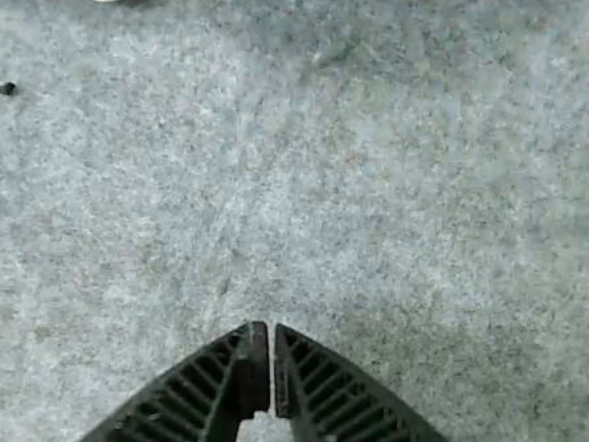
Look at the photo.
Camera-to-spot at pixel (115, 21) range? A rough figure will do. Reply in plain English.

Its depth is about 170 millimetres.

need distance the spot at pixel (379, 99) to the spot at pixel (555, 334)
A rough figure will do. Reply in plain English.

roughly 68 millimetres

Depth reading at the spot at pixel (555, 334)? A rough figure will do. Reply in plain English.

That's 131 millimetres.

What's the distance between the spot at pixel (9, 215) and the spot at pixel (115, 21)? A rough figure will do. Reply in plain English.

About 61 millimetres, straight-line.

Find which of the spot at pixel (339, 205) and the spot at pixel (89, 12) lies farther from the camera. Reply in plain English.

The spot at pixel (89, 12) is the more distant one.

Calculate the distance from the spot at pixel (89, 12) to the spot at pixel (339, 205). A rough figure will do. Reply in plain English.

Around 92 millimetres, point to point.

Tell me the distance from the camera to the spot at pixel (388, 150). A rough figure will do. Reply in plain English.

147 millimetres or so.

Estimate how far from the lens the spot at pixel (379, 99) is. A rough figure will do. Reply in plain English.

Roughly 150 millimetres from the viewpoint.

